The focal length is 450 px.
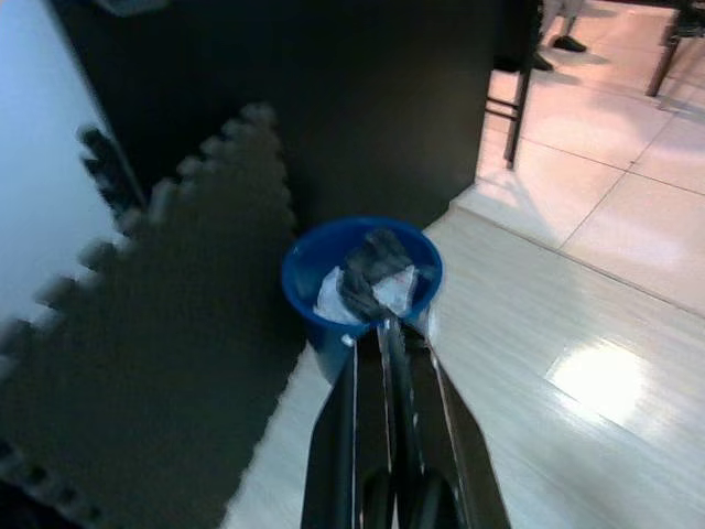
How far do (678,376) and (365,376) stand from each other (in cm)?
107.3

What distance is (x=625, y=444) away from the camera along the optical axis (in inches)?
32.33

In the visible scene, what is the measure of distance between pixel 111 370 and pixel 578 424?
802mm

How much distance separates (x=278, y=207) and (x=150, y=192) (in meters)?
0.23

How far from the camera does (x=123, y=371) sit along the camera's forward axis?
0.50m

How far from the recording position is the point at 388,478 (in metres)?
0.07

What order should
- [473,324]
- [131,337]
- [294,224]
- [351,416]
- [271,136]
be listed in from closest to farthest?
[351,416] → [131,337] → [271,136] → [294,224] → [473,324]

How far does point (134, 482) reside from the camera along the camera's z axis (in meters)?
0.55

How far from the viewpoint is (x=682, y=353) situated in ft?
3.12

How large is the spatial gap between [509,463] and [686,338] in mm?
510

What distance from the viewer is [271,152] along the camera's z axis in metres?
0.74

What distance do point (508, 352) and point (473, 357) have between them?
7.9 cm

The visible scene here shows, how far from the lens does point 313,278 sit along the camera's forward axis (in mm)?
913

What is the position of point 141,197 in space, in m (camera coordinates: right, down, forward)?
(-0.293, -0.089, 0.621)

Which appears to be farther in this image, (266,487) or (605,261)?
(605,261)

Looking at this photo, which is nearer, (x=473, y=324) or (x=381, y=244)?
(x=381, y=244)

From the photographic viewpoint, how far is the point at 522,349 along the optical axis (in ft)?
3.24

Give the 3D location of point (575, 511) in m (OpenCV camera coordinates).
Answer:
(0.366, 0.413, 0.746)

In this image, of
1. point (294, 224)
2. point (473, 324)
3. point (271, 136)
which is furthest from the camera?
point (473, 324)

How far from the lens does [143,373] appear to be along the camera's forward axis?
0.53 m

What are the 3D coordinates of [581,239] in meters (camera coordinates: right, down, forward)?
(0.622, -0.064, 1.241)

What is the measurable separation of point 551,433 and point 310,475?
2.962 feet

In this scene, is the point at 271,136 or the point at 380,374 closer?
the point at 380,374
